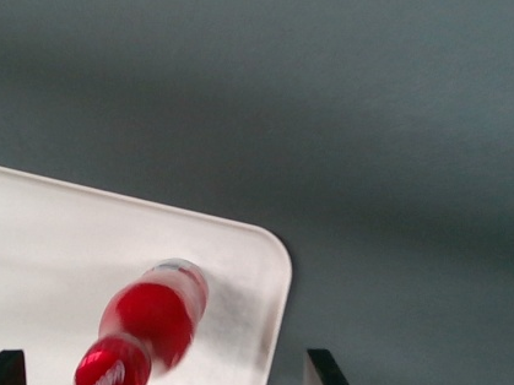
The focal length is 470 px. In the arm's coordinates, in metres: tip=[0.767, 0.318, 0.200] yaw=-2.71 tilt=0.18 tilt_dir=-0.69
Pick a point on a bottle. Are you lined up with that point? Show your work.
Bottle: at (150, 321)
Where the gripper would land: (194, 286)
Gap right in the picture ≈ -0.018 m
Gap up in the picture ≈ -0.008 m
Picture right, in the arm's axes = (cos(yaw), sin(yaw)) = (cos(-2.71), sin(-2.71)) = (-0.908, -0.418)
Picture up, in the arm's axes = (-sin(yaw), cos(yaw)) = (0.418, -0.908)
Move = gap right · picture right + gap up · picture up = -0.018 · (-0.908, -0.418) + (-0.008) · (0.418, -0.908) = (0.013, 0.015) m
Target = tip + move = (0.767, 0.318) + (0.013, 0.015) = (0.780, 0.333) m
Length of the move = √(0.013² + 0.015²) = 0.01985 m
Lined up (within 0.02 m)? 0.01985 < 0.02, so yes
